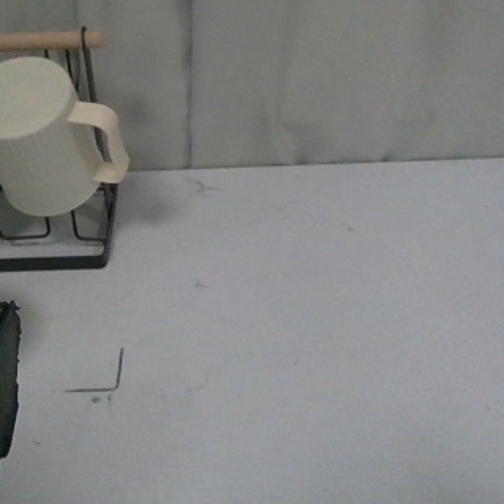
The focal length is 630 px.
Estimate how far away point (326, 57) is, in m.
0.55
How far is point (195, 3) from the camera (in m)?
0.51
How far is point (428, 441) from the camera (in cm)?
36.8
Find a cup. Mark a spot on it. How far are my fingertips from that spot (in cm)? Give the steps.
Where the fingertips would meet: at (247, 307), depth ≈ 10.0 cm
Cup: at (30, 125), depth ≈ 40.8 cm
Forward = object depth - fingertip depth = 40.8 - 10.0 = 30.8 cm
Right of the fingertips ≈ -11.6 cm
Down from the fingertips ≈ -4.9 cm
Distance = sqrt(forward^2 + right^2 + down^2) = sqrt(30.8^2 + (-11.6)^2 + (-4.9)^2) = 33.3 cm
